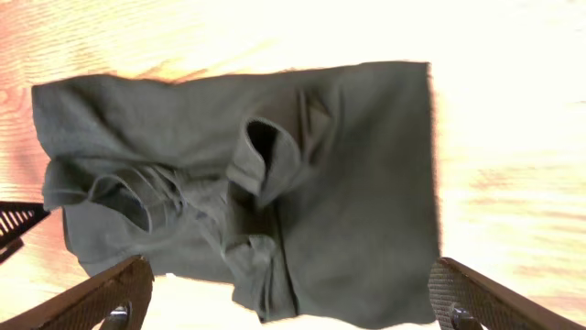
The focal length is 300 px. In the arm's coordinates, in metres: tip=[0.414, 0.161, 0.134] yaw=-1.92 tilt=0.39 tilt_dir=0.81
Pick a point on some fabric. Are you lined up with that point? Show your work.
Fabric: at (251, 178)
Going straight down, the gripper lands at: (358, 163)
Error right in the picture ≈ -0.058 m
Error up in the picture ≈ -0.002 m
Picture right, in the arm's axes = (cos(yaw), sin(yaw)) = (cos(-1.92), sin(-1.92)) = (-0.342, -0.940)
Picture up, in the arm's axes = (-sin(yaw), cos(yaw)) = (0.940, -0.342)
Move = error right × picture right + error up × picture up = -0.058 × (-0.342, -0.940) + (-0.002) × (0.940, -0.342) = (0.018, 0.055) m
New position = tip + move = (0.414, 0.161) + (0.018, 0.055) = (0.432, 0.216) m
Distance to move = √(0.018² + 0.055²) = 0.058 m
Lined up (within 0.02 m)? 0.058 ≥ 0.02, so no
